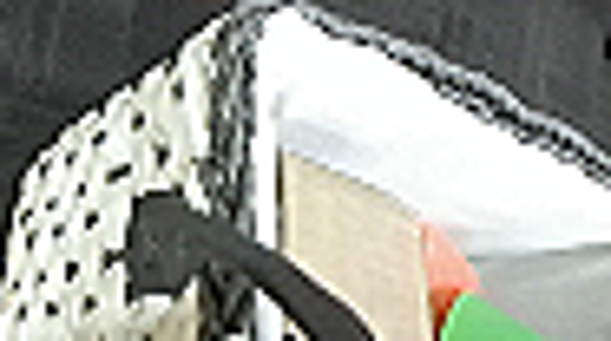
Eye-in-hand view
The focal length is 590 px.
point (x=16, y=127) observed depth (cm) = 72
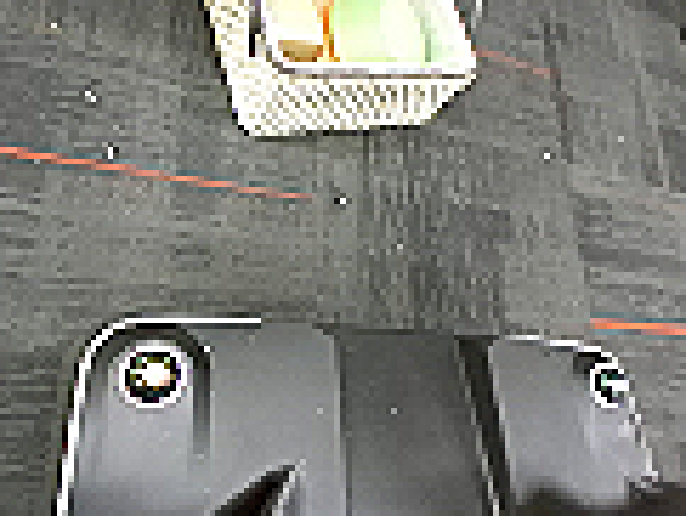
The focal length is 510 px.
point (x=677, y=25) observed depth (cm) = 162
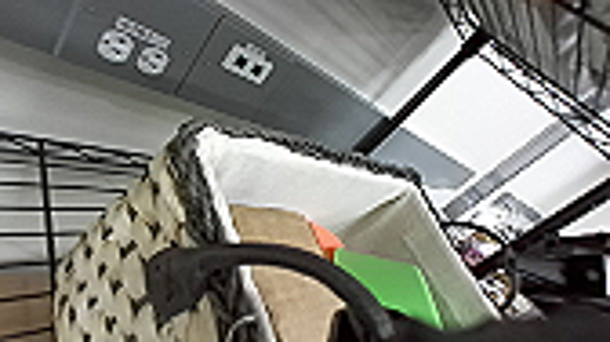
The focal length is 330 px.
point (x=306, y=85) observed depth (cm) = 53
